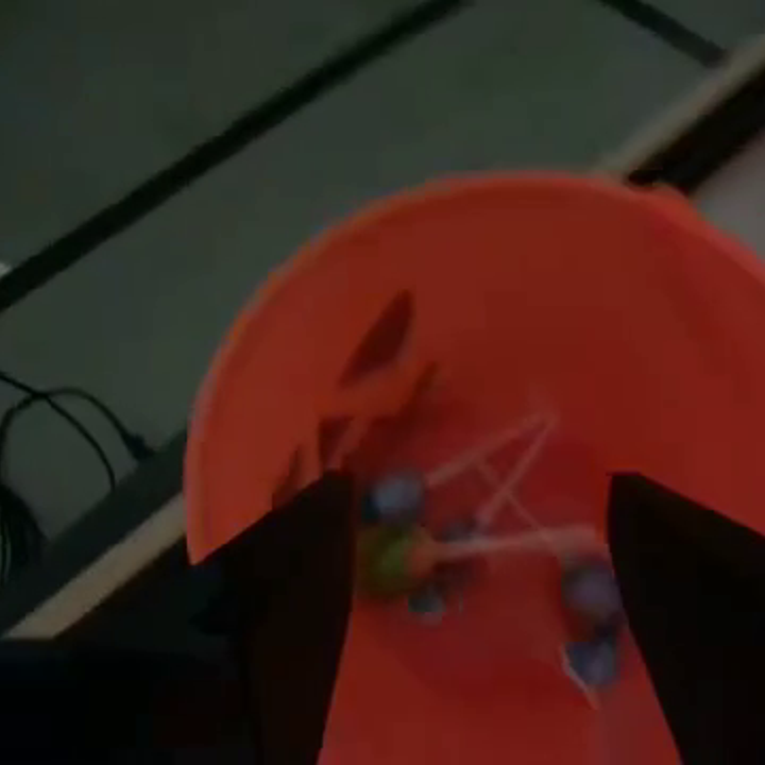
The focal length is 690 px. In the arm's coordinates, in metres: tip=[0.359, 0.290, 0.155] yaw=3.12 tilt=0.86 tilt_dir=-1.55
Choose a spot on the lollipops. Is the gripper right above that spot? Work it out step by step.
Lollipops: at (457, 540)
Spot straight below the gripper: (482, 647)
Gap right in the image: about -0.008 m
Gap up in the image: about 0.034 m
Image right, in the arm's axes = (cos(yaw), sin(yaw)) = (cos(3.12), sin(3.12)) = (-1.000, 0.022)
Image up, in the arm's axes = (-sin(yaw), cos(yaw)) = (-0.022, -1.000)
Move = gap right * image right + gap up * image up = -0.008 * (-1.000, 0.022) + 0.034 * (-0.022, -1.000) = (0.007, -0.034) m
Target = tip + move = (0.359, 0.290) + (0.007, -0.034) = (0.366, 0.256) m
Distance to move = sqrt(0.007^2 + (-0.034)^2) = 0.035 m
Lined up (within 0.02 m)? 0.035 >= 0.02, so no
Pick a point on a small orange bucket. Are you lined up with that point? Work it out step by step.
Small orange bucket: at (532, 404)
Spot straight below the gripper: (482, 647)
Gap right in the image: about 0.019 m
Gap up in the image: about 0.076 m
Image right, in the arm's axes = (cos(yaw), sin(yaw)) = (cos(3.12), sin(3.12)) = (-1.000, 0.022)
Image up, in the arm's axes = (-sin(yaw), cos(yaw)) = (-0.022, -1.000)
Move = gap right * image right + gap up * image up = 0.019 * (-1.000, 0.022) + 0.076 * (-0.022, -1.000) = (-0.021, -0.076) m
Target = tip + move = (0.359, 0.290) + (-0.021, -0.076) = (0.338, 0.214) m
Distance to move = sqrt((-0.021)^2 + (-0.076)^2) = 0.079 m
Lined up (within 0.02 m)? 0.079 >= 0.02, so no
